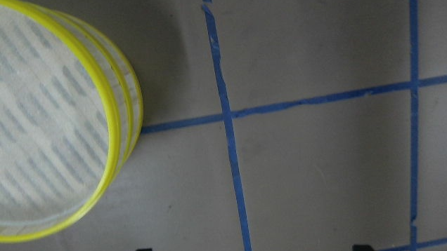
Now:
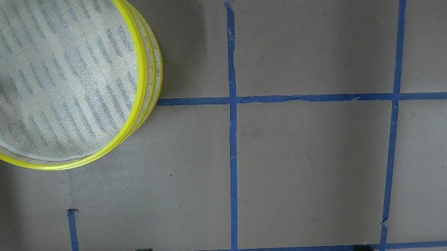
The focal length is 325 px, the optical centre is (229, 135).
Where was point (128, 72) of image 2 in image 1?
[97, 112]
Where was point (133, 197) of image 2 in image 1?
[132, 235]
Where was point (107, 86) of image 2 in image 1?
[76, 132]
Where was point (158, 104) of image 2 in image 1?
[143, 133]
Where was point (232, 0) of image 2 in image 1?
[209, 1]
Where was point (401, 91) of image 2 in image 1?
[420, 77]
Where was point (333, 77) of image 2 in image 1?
[339, 73]
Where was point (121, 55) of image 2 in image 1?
[85, 94]
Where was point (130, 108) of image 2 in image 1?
[106, 152]
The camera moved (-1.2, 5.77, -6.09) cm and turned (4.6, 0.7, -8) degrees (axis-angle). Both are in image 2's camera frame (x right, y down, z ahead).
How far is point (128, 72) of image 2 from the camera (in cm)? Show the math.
Same point in image 1: (97, 112)
Lens distortion: small
With the camera's turn undone = (97, 112) rotated by (-4.6, -0.7, 8) degrees = (96, 120)
Parallax in y = 120 − 72 = 48 px
Pixels from centre = 120 − 135 = -15 px
Depth = (focal length × move down − pixels from centre × move ahead) ÷ parallax = (325 × 5.77 − (-15) × (-6.09)) ÷ 48 = (1875.25 − 91.35) ÷ 48 = 1783.9 ÷ 48 = 37.2 cm
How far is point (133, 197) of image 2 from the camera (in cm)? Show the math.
Same point in image 1: (132, 235)
Lens distortion: small
With the camera's turn undone = (132, 235) rotated by (-4.6, -0.7, 8) degrees = (110, 249)
Parallax in y = 249 − 197 = 52 px
Pixels from centre = 249 − 135 = 114 px
Depth = (focal length × move down − pixels from centre × move ahead) ÷ parallax = (325 × 5.77 − 114 × (-6.09)) ÷ 52 = (1875.25 − (-694.26)) ÷ 52 = 2569.51 ÷ 52 = 49.4 cm
